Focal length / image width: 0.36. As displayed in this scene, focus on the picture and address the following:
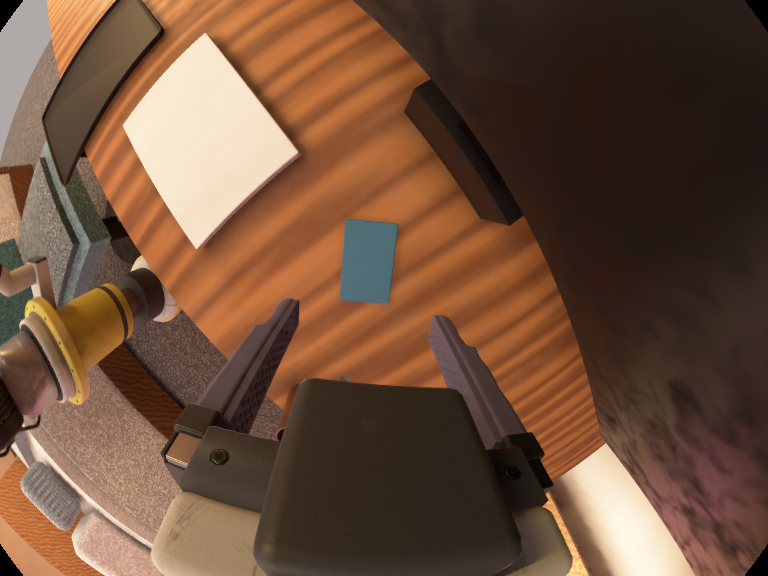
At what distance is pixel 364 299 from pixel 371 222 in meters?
0.09

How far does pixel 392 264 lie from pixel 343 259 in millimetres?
52

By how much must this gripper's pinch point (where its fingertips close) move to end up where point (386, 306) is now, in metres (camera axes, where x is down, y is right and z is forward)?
(0.001, 0.014, 0.146)

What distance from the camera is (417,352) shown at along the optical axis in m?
0.34

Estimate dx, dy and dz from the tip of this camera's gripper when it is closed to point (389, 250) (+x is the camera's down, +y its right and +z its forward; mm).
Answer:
(-59, 17, 123)

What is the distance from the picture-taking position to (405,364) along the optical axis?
34.1cm

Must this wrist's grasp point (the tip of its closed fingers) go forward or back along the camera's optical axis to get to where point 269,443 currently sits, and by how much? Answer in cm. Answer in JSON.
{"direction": "back", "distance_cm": 11.4}

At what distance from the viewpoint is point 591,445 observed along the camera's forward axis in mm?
465

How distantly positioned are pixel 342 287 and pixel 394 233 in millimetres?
81

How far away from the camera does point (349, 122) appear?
0.25m

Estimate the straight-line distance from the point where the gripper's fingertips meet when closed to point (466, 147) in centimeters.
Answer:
15.6

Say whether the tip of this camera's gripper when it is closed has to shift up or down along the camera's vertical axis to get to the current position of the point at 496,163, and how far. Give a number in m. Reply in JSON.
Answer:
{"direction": "up", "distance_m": 0.092}

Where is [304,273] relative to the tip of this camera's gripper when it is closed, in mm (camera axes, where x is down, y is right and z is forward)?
(-35, -76, 129)

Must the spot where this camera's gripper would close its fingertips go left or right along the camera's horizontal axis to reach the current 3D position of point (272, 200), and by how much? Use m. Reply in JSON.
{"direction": "left", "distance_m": 0.107}

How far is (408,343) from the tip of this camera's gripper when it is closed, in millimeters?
175

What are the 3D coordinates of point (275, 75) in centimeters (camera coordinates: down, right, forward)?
(-22.8, -11.6, 22.1)

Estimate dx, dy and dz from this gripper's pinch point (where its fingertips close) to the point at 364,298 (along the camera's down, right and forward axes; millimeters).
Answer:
(-8, -10, 139)

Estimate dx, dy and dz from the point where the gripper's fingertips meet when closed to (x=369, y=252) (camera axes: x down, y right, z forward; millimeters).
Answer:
(-57, -4, 122)

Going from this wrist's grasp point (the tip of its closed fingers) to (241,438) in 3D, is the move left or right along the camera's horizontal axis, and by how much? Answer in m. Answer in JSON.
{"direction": "left", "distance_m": 0.022}

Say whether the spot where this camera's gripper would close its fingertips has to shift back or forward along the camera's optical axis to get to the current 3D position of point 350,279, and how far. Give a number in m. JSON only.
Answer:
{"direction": "forward", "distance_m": 0.131}
